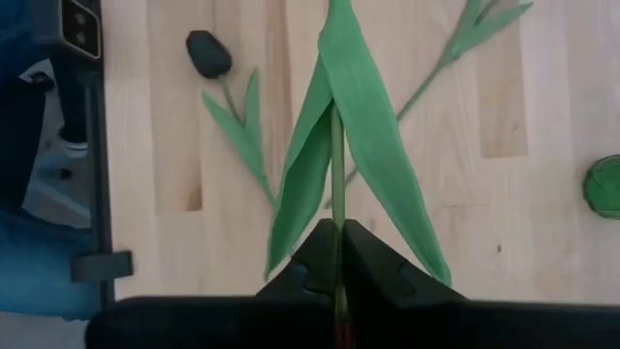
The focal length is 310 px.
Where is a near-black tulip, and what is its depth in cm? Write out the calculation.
Location: (205, 52)
Opposite edges: (192, 61), (222, 45)
Apparent size = √((222 - 192)² + (61 - 45)²) = 34 px
True size ≈ 3.1 cm
Depth = focal length × true size / apparent size = 310 × 3.1 / 34 = 28.3 cm
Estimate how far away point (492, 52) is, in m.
0.31
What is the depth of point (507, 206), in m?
0.31
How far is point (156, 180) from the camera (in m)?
0.30
